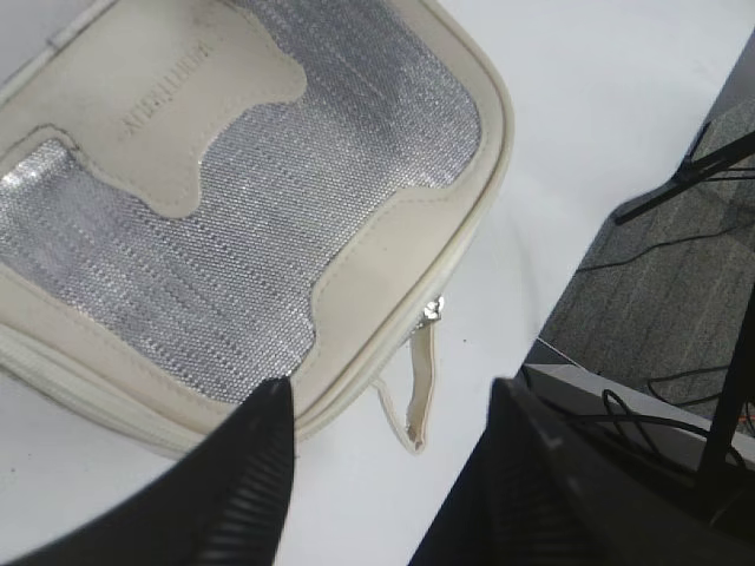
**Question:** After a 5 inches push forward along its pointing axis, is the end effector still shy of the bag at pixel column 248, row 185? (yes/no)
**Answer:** no

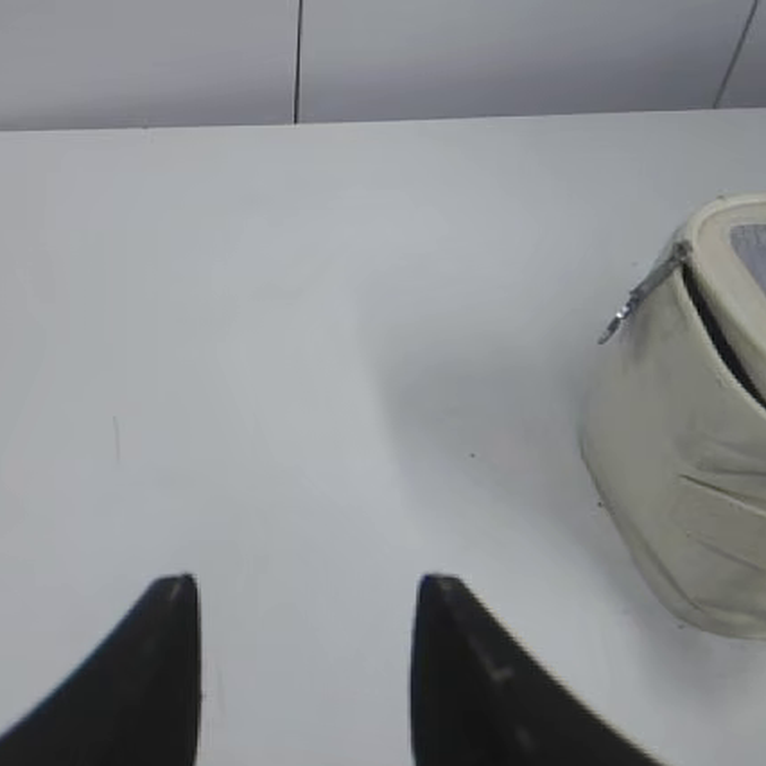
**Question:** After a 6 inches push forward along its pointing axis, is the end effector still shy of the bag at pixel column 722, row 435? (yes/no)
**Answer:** yes

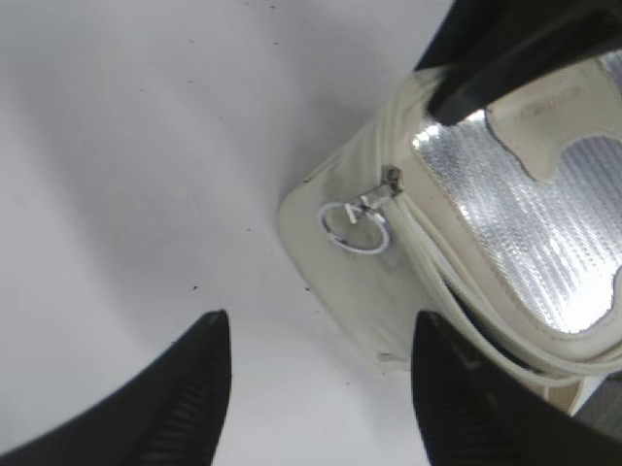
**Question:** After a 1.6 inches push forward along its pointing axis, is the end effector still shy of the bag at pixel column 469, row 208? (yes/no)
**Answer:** yes

